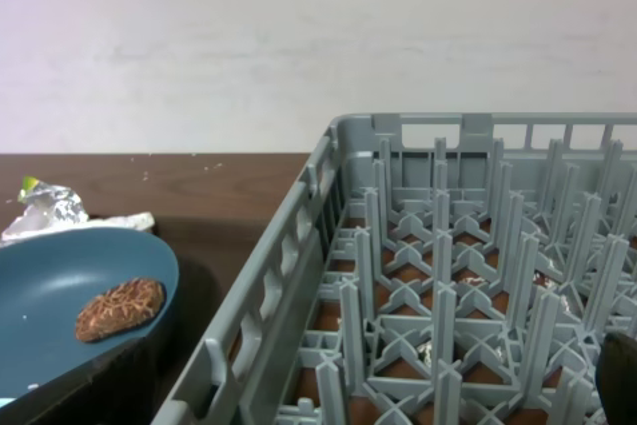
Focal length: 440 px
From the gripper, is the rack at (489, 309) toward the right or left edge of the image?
right

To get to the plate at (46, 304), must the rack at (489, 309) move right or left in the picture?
left

